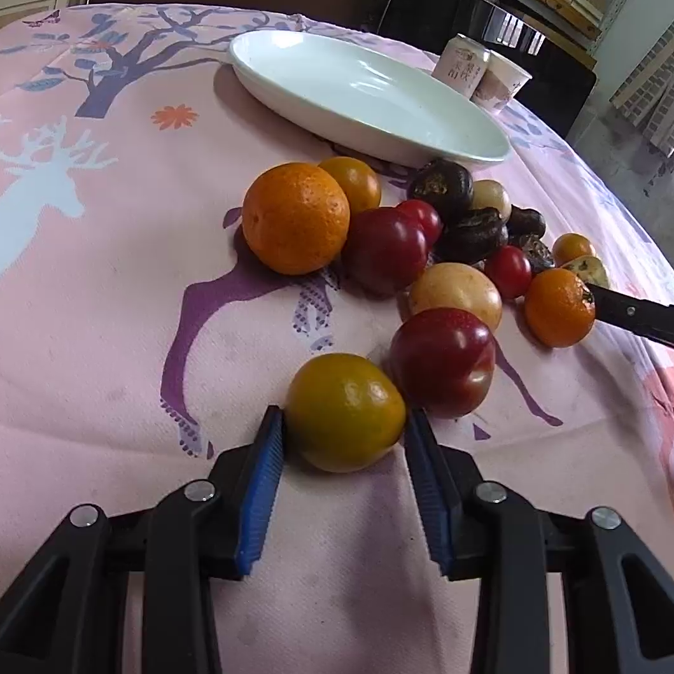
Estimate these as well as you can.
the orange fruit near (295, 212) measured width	4.4 cm
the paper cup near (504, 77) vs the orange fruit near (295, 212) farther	the paper cup
